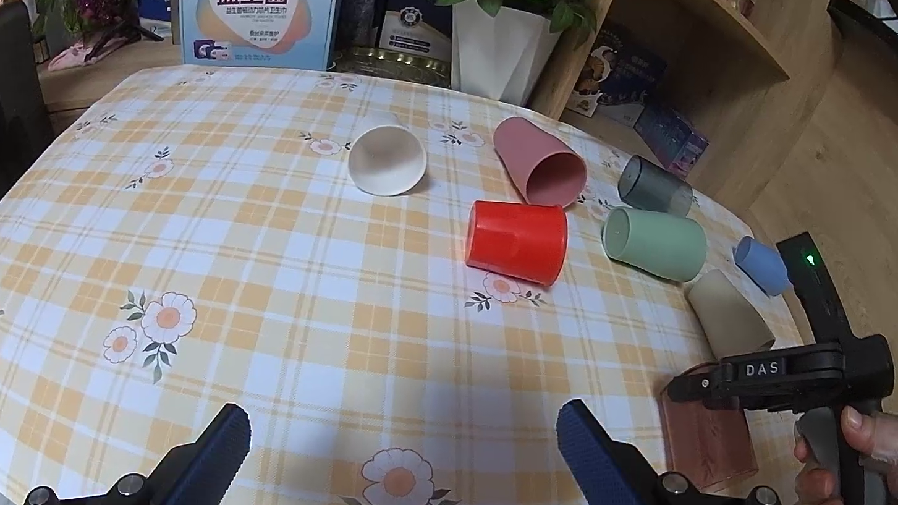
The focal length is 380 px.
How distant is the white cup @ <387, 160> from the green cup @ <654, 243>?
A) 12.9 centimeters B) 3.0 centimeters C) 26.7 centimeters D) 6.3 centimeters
C)
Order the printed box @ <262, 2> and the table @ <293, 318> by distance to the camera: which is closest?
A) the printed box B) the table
B)
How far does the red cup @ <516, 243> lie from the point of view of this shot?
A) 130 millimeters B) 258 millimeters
B)
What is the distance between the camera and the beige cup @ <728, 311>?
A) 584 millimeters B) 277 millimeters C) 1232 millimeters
B)
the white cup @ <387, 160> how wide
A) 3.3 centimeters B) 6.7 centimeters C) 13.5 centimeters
B)
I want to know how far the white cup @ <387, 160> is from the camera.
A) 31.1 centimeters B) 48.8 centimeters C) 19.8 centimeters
A)
